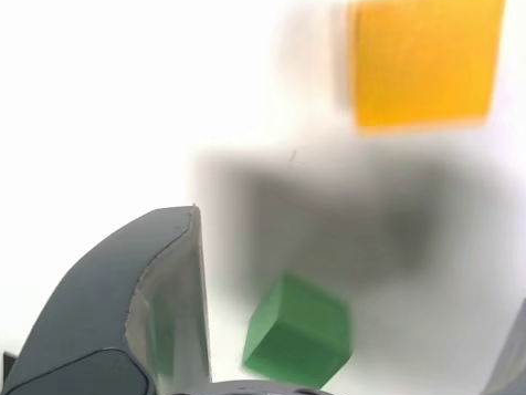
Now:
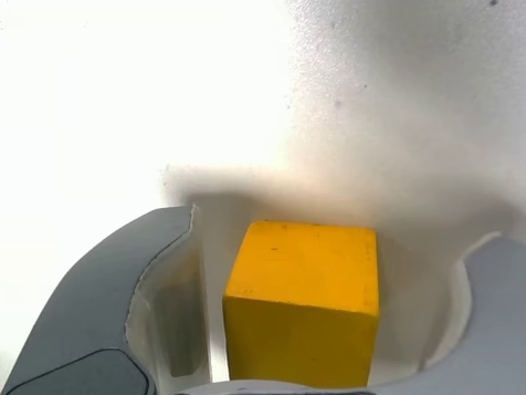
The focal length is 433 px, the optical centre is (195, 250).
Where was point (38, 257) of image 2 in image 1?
[134, 107]
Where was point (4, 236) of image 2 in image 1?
[102, 90]
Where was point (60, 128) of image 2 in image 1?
out of view
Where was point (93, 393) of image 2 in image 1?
on the gripper
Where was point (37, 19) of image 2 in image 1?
out of view
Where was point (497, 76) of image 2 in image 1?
out of view
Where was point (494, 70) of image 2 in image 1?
out of view
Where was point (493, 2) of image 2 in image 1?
out of view
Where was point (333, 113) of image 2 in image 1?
out of view
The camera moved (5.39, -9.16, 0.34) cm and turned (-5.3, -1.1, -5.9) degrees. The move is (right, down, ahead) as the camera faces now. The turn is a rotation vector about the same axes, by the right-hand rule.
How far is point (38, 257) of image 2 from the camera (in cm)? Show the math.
Same point in image 1: (134, 107)
Lens distortion: small
Without the rotation = (134, 107) rotated by (5.3, 1.1, 5.9) degrees = (158, 56)
Disparity in y = 56 - 257 = -201 px
Pixels from centre = 56 - 250 = -194 px
Depth = (focal length * move down - pixels from centre * move ahead) / disparity = (433 * (-9.16) - (-194) * 0.34) / (-201) = (-3966.28 - (-65.96)) / (-201) = -3900.32 / (-201) = 19.4 cm
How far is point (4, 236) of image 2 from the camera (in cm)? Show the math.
Same point in image 1: (102, 90)
Lens distortion: small
Without the rotation = (102, 90) rotated by (5.3, 1.1, 5.9) degrees = (127, 35)
Disparity in y = 35 - 236 = -201 px
Pixels from centre = 35 - 250 = -215 px
Depth = (focal length * move down - pixels from centre * move ahead) / disparity = (433 * (-9.16) - (-215) * 0.34) / (-201) = (-3966.28 - (-73.1)) / (-201) = -3893.18 / (-201) = 19.4 cm
